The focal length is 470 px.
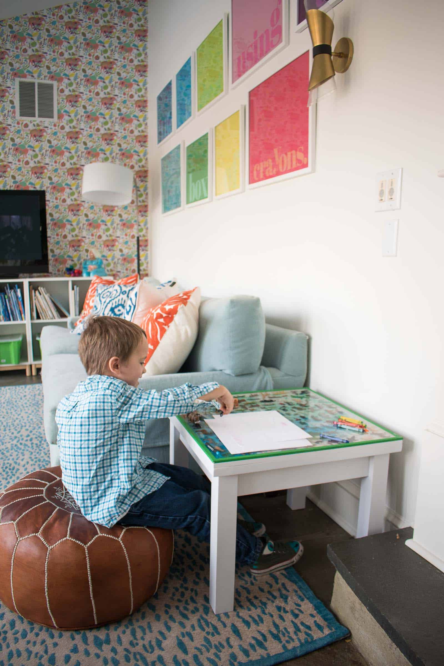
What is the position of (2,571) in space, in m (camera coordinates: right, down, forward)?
(-0.55, 0.59, 1.18)

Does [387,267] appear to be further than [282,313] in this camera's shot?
No

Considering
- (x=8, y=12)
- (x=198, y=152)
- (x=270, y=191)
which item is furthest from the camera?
(x=8, y=12)

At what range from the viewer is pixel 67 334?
303 cm

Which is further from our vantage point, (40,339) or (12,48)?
(12,48)

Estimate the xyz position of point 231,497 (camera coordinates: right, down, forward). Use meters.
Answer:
(0.02, 0.43, 1.22)

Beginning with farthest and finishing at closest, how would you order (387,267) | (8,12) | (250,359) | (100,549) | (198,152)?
1. (8,12)
2. (198,152)
3. (250,359)
4. (387,267)
5. (100,549)

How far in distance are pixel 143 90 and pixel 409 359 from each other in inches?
150

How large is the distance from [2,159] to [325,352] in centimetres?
344

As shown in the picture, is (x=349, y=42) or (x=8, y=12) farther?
(x=8, y=12)

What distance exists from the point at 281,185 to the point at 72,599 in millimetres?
1696

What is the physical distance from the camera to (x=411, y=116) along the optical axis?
1.33 m

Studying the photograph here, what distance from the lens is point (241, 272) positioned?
2.51m

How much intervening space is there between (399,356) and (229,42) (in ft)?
6.34

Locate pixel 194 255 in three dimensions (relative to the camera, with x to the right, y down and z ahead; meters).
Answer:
(-0.18, -0.52, 3.20)

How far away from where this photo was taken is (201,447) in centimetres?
126

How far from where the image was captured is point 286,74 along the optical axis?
1941 millimetres

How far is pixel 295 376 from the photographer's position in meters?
1.92

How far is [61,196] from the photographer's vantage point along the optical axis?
13.6 ft

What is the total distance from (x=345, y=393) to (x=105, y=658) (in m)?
1.09

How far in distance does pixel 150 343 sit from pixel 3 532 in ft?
2.81

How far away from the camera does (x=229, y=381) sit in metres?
1.81

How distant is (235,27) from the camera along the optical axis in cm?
236
